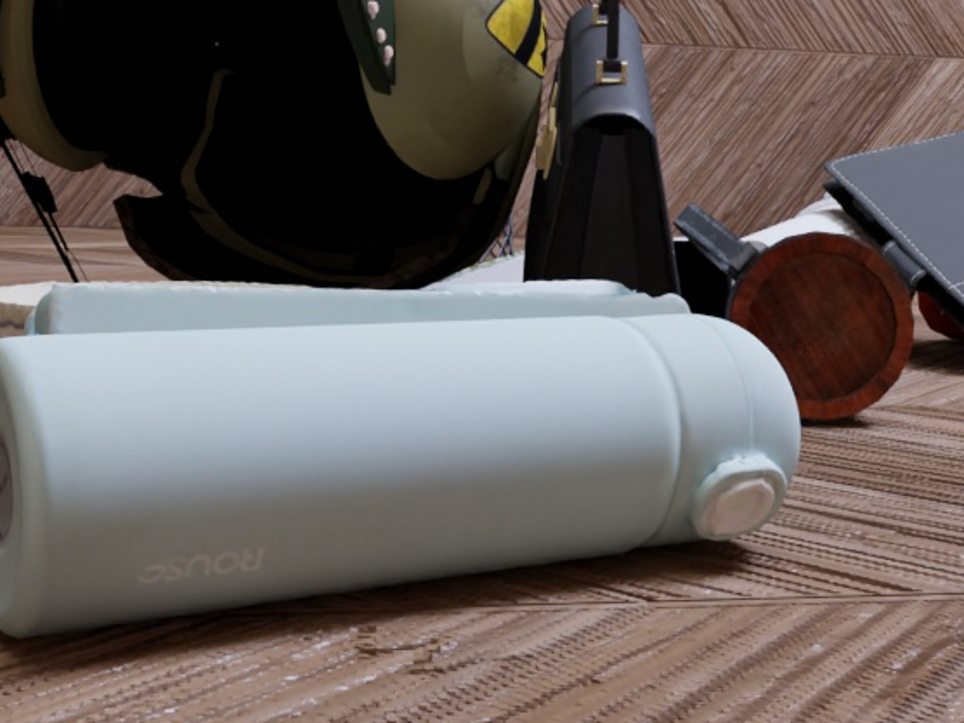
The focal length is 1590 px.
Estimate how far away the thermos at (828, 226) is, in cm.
98.3
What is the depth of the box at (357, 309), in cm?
46.4
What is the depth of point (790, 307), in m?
0.688
